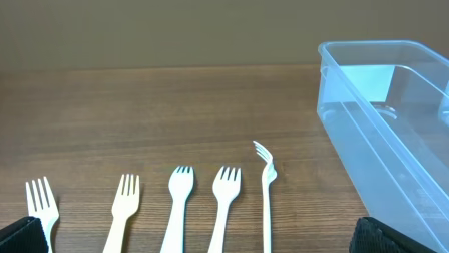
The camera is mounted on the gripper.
To slide the white fork located at (50, 215) away from the centre of the photo, which side of it should I push, right or left?
(A) left
(B) right
-> B
Seen through the front of a slide of this image, which side holds the white fork located at (50, 215), right or left?
(A) left
(B) right
-> A
